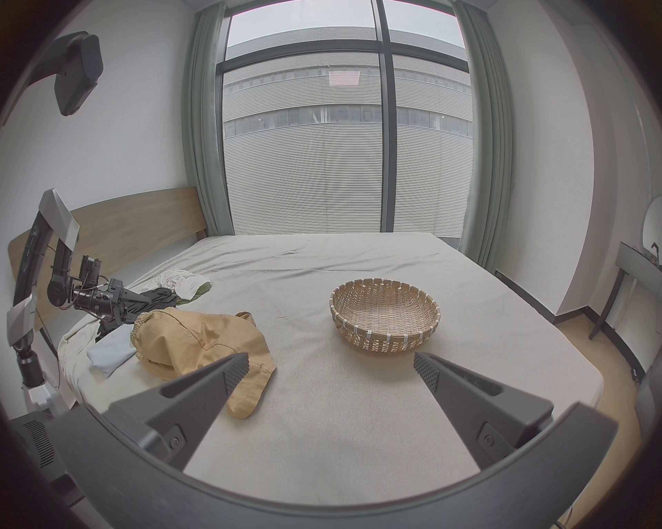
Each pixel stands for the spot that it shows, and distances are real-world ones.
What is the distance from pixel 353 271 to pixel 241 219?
1235mm

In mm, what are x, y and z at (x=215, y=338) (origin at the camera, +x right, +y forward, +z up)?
(-268, 354, -169)

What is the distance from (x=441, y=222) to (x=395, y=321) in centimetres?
125.2

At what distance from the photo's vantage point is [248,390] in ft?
0.85

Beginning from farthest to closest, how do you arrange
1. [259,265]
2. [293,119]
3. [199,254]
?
1. [293,119]
2. [199,254]
3. [259,265]

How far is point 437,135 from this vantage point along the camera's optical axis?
1.07 meters

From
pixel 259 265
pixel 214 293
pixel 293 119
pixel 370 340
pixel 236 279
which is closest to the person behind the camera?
pixel 370 340

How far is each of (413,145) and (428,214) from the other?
552 mm

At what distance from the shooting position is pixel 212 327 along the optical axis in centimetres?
38.1

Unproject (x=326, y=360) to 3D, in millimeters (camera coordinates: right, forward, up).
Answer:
(-9, 364, -208)

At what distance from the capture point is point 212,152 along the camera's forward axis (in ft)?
3.67

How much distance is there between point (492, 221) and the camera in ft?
3.72

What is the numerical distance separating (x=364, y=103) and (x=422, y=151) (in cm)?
60.1

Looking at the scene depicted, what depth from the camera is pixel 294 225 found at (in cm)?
150.5

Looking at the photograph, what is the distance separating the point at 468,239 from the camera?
125.0 centimetres

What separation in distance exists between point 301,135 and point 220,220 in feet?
3.22

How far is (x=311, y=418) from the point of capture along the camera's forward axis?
250 millimetres

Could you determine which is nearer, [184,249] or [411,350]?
[411,350]

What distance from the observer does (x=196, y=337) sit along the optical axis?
13.46 inches

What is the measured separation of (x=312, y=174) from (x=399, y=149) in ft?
2.31

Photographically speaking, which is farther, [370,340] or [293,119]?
[293,119]

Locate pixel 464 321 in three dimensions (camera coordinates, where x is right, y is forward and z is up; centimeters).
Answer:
(38.6, 43.2, -16.3)

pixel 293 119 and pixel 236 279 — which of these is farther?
pixel 293 119
